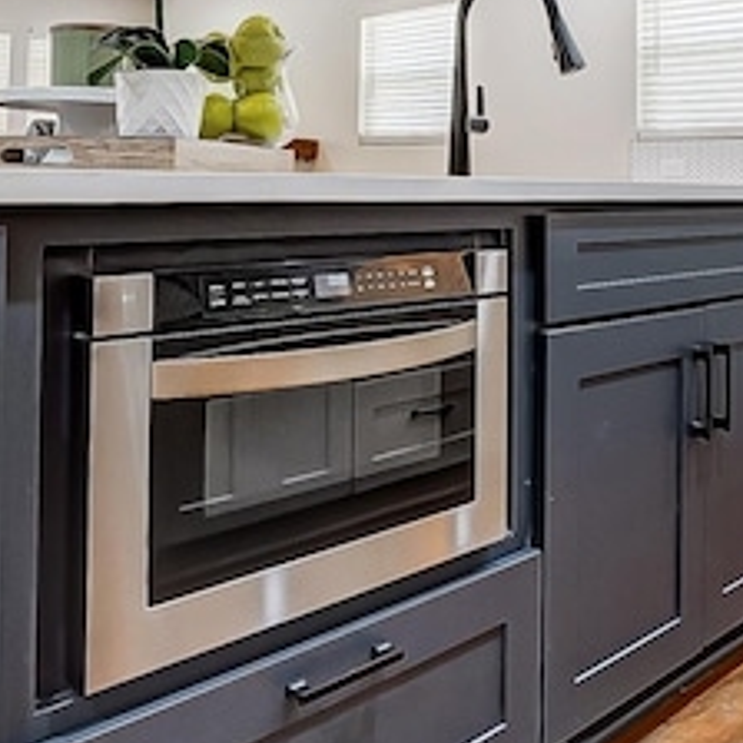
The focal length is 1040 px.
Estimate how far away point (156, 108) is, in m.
1.451
